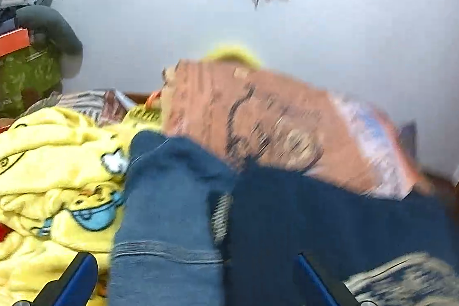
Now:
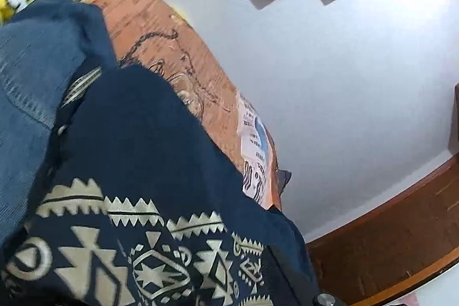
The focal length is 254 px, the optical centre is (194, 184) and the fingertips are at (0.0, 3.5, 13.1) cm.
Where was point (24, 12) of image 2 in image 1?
[133, 175]
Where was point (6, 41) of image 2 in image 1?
[147, 220]
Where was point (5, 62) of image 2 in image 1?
[161, 242]
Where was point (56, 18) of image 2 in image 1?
[162, 168]
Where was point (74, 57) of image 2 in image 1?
[200, 193]
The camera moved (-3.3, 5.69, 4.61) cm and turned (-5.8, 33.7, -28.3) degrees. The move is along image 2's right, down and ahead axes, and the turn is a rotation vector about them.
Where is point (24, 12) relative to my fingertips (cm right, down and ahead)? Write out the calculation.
Same point in image 1: (133, 175)
Lens distortion: too large to triangulate
Depth by eye ≈ 15.6 cm
Right of the camera ≈ -16.0 cm
Down from the camera ≈ -16.2 cm
From the fingertips = (right, down, depth) − fingertips = (-16.0, -16.2, 15.6) − (0.0, 3.5, 13.1) = (-16.0, -19.7, 2.5) cm
Between the fingers? no
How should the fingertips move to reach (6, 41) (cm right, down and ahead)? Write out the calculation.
Same point in image 1: (147, 220)
Lens distortion: too large to triangulate
Depth by eye ≈ 11.4 cm
Right of the camera ≈ -12.7 cm
Down from the camera ≈ -9.6 cm
From the fingertips = (right, down, depth) − fingertips = (-12.7, -9.6, 11.4) − (0.0, 3.5, 13.1) = (-12.7, -13.1, -1.7) cm
Between the fingers? no
